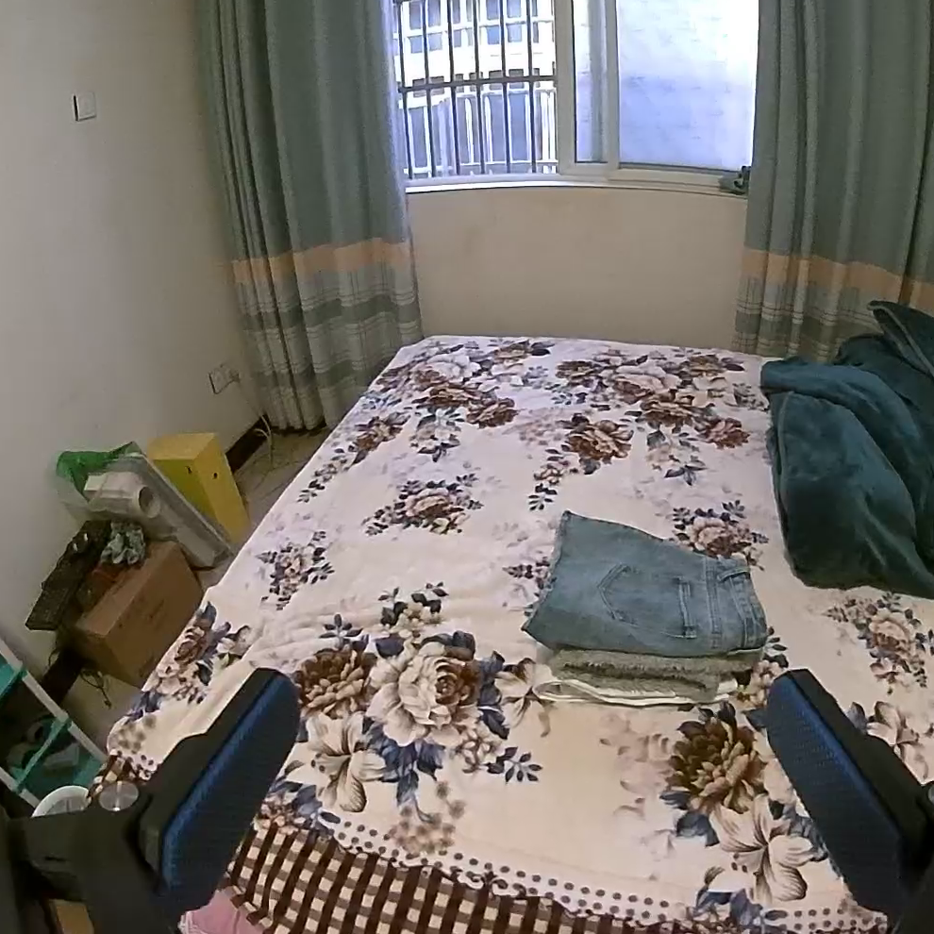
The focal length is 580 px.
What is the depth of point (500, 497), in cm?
119.9
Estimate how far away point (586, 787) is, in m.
0.695
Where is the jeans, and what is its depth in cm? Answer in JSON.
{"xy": [621, 590], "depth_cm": 79.1}
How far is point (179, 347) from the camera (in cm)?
182.3
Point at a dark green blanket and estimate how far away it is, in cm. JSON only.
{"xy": [925, 475], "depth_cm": 93.2}
